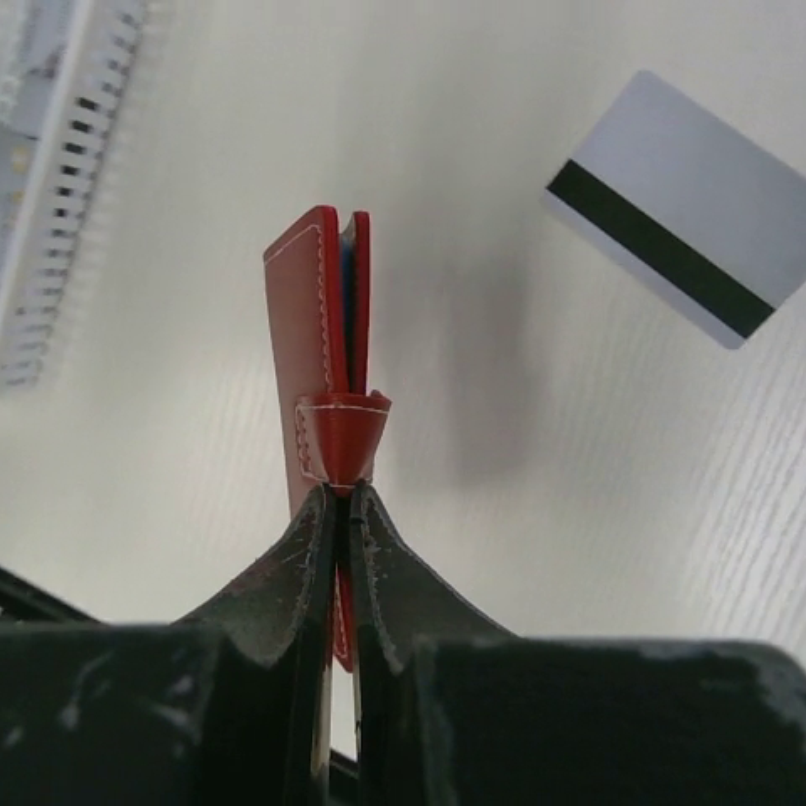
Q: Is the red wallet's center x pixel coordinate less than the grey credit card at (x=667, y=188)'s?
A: yes
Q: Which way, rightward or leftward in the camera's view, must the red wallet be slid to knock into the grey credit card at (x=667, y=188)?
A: rightward
